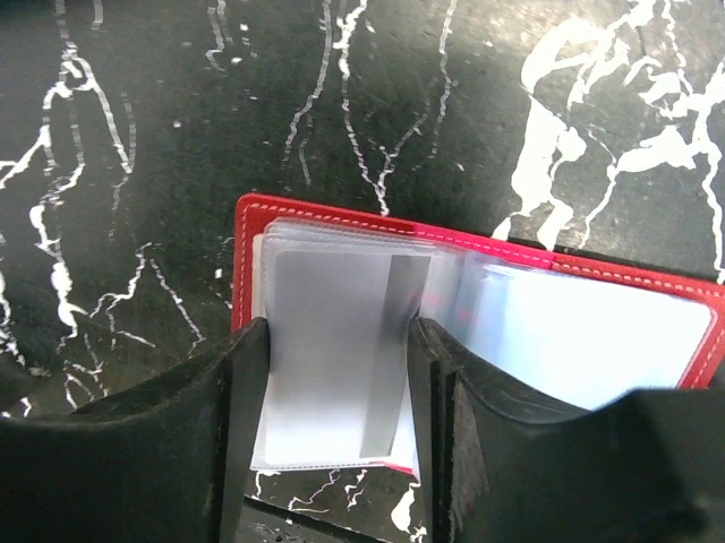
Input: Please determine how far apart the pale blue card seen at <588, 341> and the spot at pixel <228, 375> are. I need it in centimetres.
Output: 11 cm
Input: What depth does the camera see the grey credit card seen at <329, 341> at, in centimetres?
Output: 15 cm
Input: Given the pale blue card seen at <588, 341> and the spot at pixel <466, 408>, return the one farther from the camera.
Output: The pale blue card seen at <588, 341>
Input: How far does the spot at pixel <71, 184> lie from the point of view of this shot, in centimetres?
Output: 16 cm
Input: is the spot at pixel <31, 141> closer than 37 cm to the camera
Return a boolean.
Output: True
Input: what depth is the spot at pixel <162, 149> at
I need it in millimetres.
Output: 148 mm
